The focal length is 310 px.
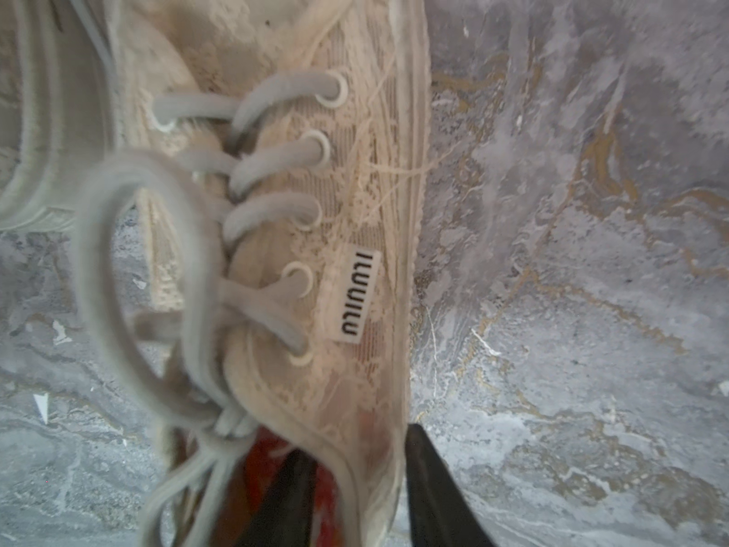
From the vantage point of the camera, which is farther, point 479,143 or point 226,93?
point 479,143

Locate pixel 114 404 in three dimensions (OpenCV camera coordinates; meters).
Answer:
(-0.143, 0.069, 0.174)

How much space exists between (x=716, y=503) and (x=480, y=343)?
13.1cm

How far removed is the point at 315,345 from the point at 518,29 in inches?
5.07

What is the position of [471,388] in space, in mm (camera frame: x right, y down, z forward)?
(51, 51, 147)

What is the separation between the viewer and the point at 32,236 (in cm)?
15.7

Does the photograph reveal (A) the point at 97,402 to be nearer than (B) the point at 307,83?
No

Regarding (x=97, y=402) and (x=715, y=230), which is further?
(x=97, y=402)

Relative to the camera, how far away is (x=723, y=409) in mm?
135

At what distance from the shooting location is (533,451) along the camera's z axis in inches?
5.91

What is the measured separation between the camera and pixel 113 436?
0.589 feet

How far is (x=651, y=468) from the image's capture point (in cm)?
14.5

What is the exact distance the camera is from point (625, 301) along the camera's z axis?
0.427 ft

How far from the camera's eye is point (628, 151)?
118 millimetres

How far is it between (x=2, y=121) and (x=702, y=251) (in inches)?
9.80

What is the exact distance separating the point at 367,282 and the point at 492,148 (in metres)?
0.081

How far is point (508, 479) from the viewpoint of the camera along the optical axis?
0.508ft

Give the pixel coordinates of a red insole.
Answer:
(266,468)
